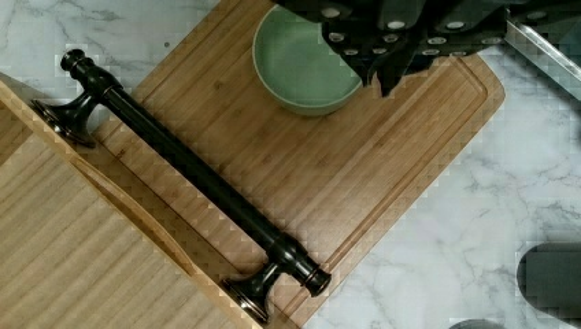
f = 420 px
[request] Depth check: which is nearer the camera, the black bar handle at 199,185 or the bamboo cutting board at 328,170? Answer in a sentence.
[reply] Between the black bar handle at 199,185 and the bamboo cutting board at 328,170, the one more in the foreground is the black bar handle.
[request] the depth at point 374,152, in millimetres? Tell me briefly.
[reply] The distance between the lens and point 374,152 is 433 millimeters.
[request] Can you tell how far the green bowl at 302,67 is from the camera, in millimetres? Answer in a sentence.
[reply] The range from the camera to the green bowl at 302,67 is 444 millimeters.
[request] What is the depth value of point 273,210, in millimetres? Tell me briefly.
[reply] Point 273,210 is at a depth of 429 millimeters.
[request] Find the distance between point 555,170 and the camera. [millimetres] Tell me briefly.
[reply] The z-distance from the camera to point 555,170 is 441 millimeters.
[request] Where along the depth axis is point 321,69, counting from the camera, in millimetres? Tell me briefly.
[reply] The depth of point 321,69 is 443 millimeters.
